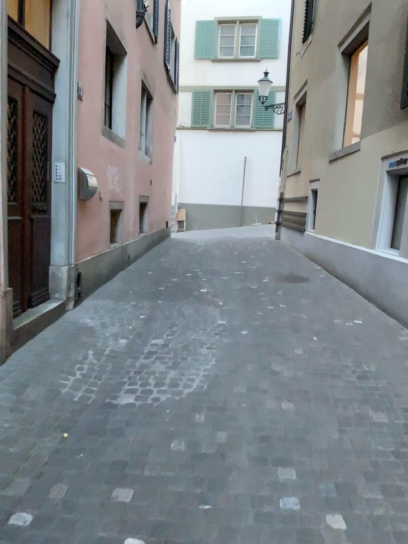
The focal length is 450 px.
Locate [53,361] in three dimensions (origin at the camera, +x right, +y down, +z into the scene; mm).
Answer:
(-1121, 711, 3398)

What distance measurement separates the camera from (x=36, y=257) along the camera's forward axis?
3.98m

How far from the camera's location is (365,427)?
268 cm

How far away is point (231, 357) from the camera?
3.73 meters

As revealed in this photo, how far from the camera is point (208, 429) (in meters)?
2.62

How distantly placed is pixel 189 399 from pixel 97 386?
64 centimetres

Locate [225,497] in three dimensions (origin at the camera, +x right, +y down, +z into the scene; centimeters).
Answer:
(10, 105, 206)

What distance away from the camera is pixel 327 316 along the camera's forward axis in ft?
16.2

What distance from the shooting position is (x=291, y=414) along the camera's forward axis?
2.81 meters

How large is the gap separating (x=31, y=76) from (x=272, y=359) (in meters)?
3.06

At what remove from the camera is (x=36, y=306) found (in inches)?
155

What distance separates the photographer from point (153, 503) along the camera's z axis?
6.58 feet

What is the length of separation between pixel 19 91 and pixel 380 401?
3.44 metres

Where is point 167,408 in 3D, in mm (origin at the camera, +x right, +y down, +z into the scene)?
(-222, 892, 2859)

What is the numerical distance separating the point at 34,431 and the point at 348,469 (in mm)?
1686

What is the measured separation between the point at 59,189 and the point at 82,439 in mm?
2785

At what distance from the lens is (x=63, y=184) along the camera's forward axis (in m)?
4.61

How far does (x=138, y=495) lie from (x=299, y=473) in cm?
79
